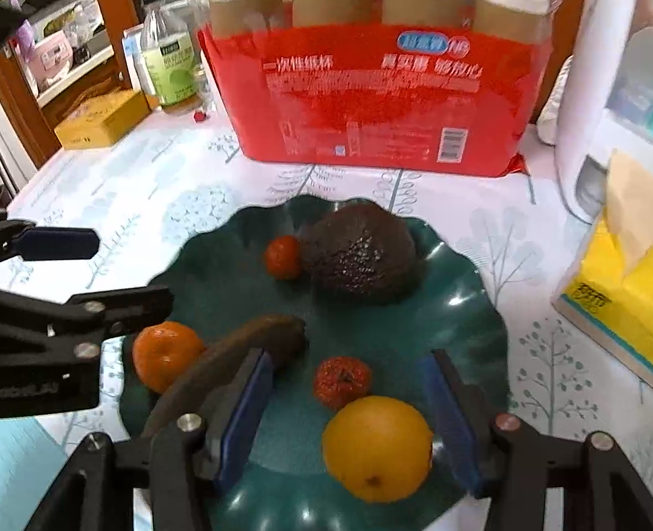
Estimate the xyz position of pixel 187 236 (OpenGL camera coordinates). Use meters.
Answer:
(-0.124, 0.026, -0.284)

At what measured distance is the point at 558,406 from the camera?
164 mm

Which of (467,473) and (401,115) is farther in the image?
(401,115)

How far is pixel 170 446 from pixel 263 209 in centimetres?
20.7

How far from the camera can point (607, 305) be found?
0.532ft

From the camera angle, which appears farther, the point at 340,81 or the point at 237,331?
the point at 340,81

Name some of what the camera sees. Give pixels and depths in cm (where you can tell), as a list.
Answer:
- dark brown banana (241,346)
- avocado (360,255): 18.9 cm
- red lychee (342,381): 16.5 cm
- yellow-orange fruit (376,449): 12.6 cm
- small red tomato (283,258): 22.7 cm
- tangerine (166,355): 17.4 cm

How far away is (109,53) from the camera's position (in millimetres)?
1041

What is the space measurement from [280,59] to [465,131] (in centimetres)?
16.0

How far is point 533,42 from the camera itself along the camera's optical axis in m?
0.168

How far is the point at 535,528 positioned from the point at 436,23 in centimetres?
25.9

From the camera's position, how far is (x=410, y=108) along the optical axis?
0.792 feet

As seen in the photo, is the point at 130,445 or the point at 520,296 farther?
the point at 520,296

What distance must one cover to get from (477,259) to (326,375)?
0.484ft

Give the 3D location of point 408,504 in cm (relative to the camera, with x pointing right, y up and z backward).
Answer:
(3.9, -12.0, -13.5)

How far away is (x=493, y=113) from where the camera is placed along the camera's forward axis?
8.95 inches

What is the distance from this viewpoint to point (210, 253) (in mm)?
241

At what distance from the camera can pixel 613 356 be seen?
0.174 metres
